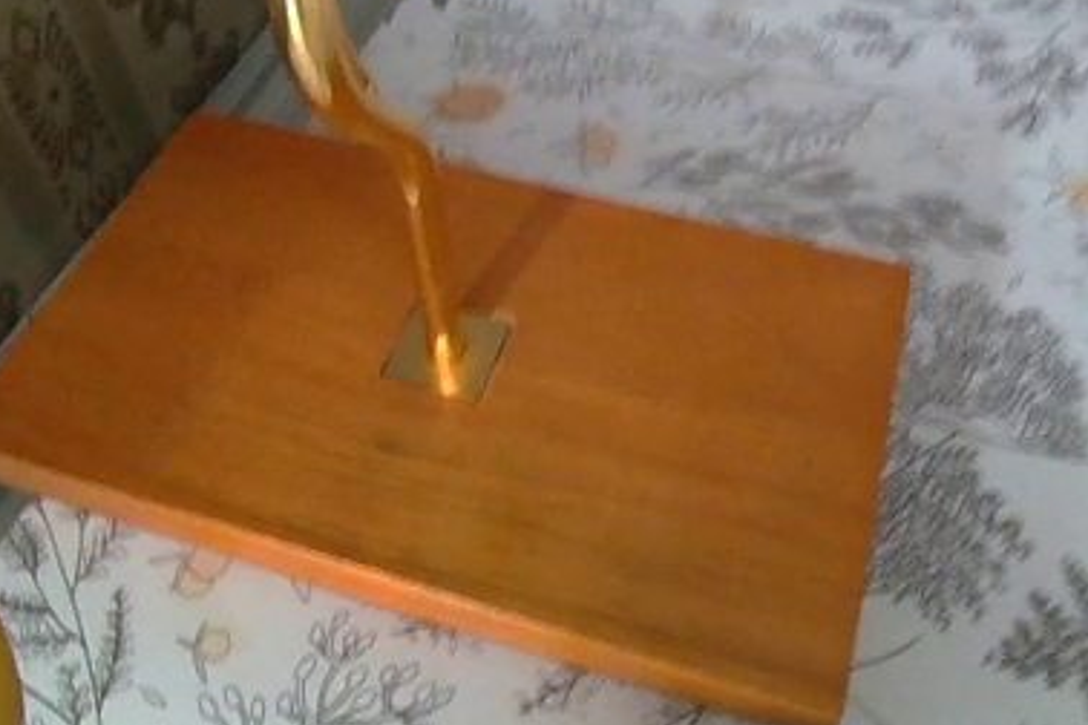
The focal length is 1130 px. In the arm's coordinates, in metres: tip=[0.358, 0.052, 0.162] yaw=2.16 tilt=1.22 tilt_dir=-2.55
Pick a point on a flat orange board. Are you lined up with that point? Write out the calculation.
Flat orange board: pixel (484, 386)
Spot straight below the gripper: below the image
Gap right in the image ≈ -0.020 m
Gap up in the image ≈ 0.122 m
Image right, in the arm's axes = (cos(yaw), sin(yaw)) = (cos(2.16), sin(2.16)) = (-0.556, 0.831)
Image up, in the arm's axes = (-sin(yaw), cos(yaw)) = (-0.831, -0.556)
Move = gap right * image right + gap up * image up = -0.020 * (-0.556, 0.831) + 0.122 * (-0.831, -0.556) = (-0.090, -0.084) m
New position = tip + move = (0.358, 0.052) + (-0.090, -0.084) = (0.268, -0.032) m
Length of the move = sqrt((-0.090)^2 + (-0.084)^2) = 0.123 m
Lined up (within 0.02 m)? 0.123 >= 0.02, so no
